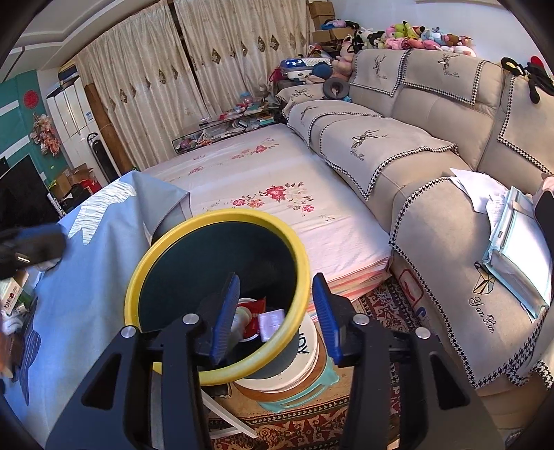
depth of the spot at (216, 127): 221.4 centimetres
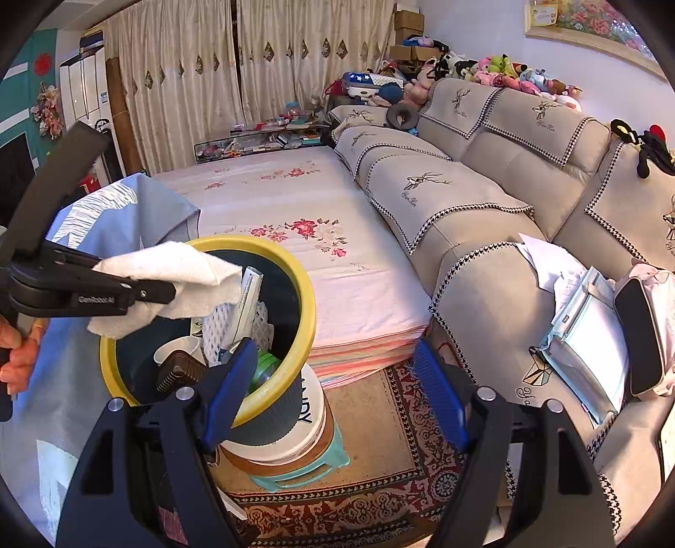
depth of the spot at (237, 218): 124.3 centimetres
